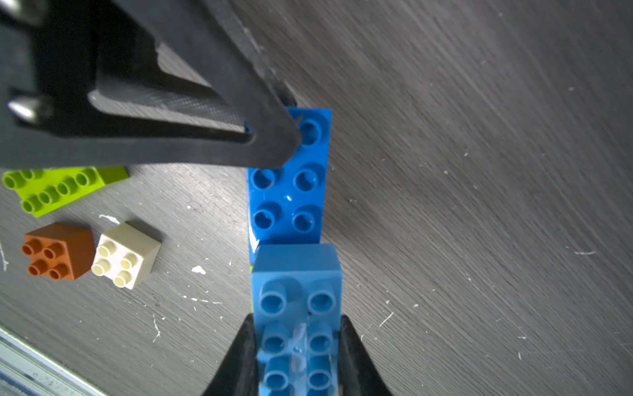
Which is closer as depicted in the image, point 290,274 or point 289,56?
point 290,274

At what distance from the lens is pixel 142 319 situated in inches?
7.70

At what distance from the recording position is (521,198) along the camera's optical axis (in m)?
0.138

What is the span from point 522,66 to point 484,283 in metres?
0.129

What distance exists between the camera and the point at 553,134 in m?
0.127

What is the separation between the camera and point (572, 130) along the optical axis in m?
0.125

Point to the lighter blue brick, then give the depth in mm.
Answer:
[296, 264], 75 mm

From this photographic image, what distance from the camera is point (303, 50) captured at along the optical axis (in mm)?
124

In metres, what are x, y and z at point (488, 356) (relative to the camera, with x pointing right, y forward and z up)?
(0.142, 0.175, -0.116)

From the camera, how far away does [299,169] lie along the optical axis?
80 millimetres

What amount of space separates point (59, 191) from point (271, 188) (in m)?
0.153

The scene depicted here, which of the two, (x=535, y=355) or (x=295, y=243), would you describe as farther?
(x=535, y=355)

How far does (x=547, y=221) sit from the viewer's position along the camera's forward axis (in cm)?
14.1

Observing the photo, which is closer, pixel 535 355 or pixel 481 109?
pixel 481 109

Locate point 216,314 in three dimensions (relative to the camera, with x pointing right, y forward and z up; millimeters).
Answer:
(-78, 186, -91)

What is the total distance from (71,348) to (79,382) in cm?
4.4

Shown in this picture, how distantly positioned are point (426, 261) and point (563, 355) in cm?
13.5

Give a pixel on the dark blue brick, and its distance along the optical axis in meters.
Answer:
[291,191], 0.082 meters

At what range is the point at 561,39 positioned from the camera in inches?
4.48
